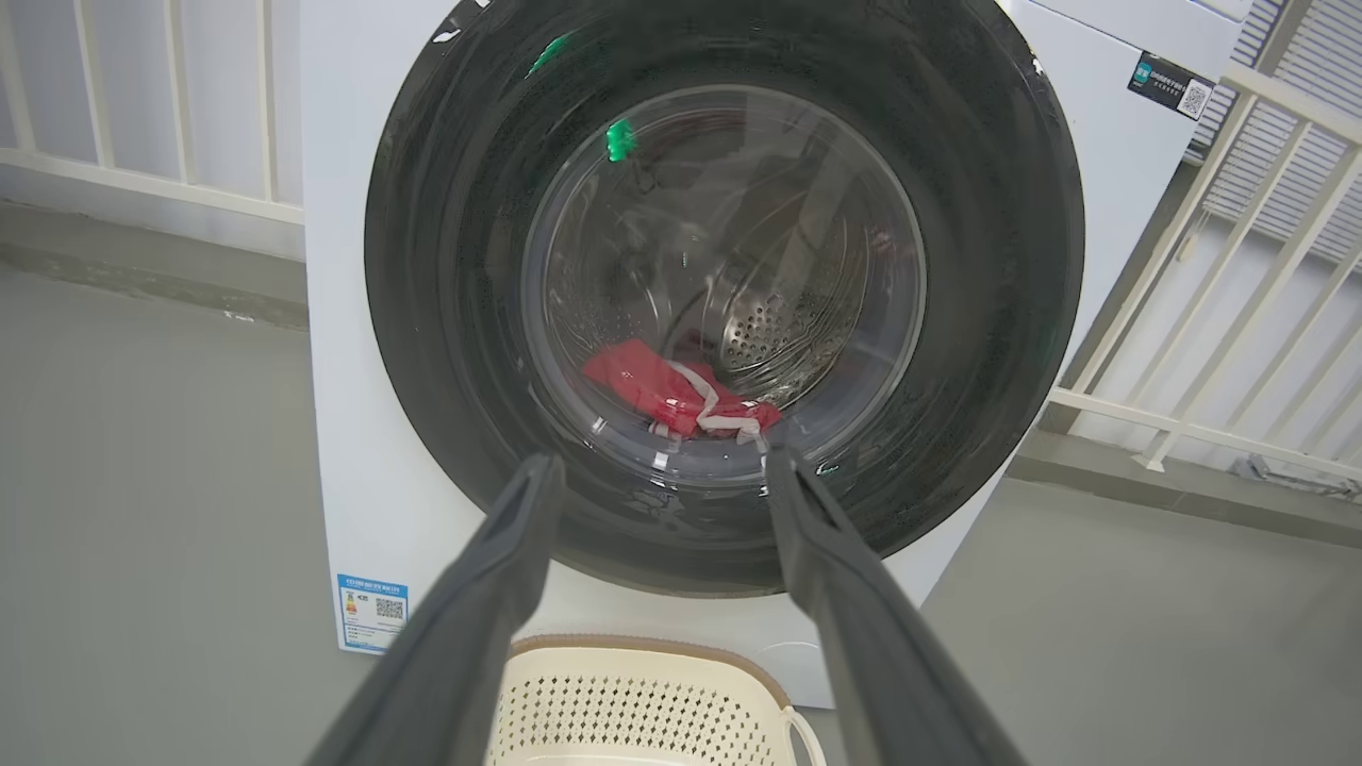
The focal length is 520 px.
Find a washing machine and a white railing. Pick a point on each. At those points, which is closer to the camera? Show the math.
Washing machine: pixel (711, 227), depth: about 40.2 cm
White railing: pixel (1175, 423), depth: about 124.1 cm
Comparison: 40.2 < 124.1
Answer: washing machine
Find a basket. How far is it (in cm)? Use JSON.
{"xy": [612, 700], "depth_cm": 49.0}
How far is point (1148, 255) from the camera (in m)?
1.073
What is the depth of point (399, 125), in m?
0.286
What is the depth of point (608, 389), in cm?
47.0
